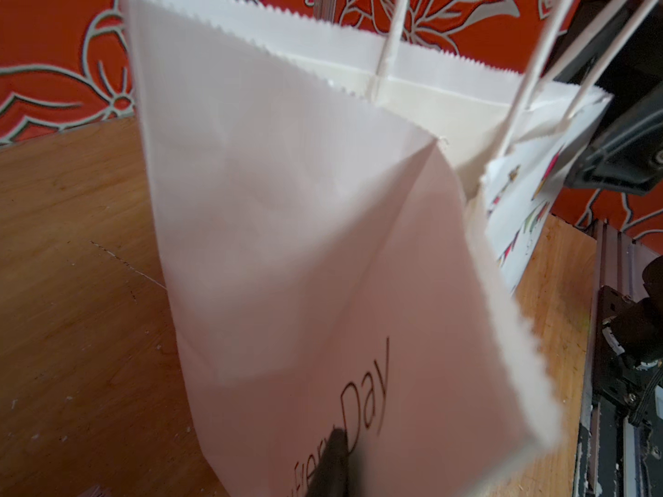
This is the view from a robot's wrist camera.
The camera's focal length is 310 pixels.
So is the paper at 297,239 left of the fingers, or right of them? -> left
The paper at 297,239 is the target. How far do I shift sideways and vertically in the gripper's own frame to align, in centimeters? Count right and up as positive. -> (-1.8, 5.5)
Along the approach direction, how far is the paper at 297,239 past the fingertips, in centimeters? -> 1.9
